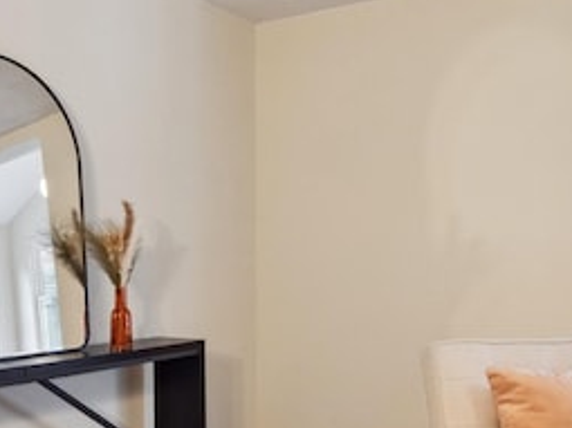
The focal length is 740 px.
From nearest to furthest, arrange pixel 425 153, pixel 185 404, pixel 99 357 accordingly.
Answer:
pixel 99 357
pixel 185 404
pixel 425 153

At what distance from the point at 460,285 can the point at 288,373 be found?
3.00 ft

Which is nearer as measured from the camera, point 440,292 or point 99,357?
point 99,357

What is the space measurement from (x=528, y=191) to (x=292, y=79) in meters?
1.20

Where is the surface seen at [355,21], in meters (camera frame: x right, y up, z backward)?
(0.30, 0.85, -3.38)

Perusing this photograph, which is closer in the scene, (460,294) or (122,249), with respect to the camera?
(122,249)

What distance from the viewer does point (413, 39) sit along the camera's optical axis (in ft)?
10.6

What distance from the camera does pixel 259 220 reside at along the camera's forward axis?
356cm

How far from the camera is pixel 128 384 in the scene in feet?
8.95

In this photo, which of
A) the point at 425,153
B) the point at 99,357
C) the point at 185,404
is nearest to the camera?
the point at 99,357

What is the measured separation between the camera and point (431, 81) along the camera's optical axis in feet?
10.4

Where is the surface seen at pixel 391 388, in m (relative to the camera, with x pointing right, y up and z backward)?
(0.46, -0.76, -3.18)

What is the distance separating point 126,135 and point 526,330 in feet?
5.70

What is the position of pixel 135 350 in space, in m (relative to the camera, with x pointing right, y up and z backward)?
(-0.49, -0.45, -2.39)

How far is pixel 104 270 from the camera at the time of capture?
2.55 metres

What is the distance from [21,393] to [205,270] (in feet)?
3.47

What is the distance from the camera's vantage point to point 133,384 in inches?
108

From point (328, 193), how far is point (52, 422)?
158cm

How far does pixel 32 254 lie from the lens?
234cm

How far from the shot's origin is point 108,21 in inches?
110

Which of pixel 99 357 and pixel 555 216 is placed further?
pixel 555 216

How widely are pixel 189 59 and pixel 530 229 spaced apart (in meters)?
1.57

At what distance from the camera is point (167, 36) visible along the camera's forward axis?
308 centimetres
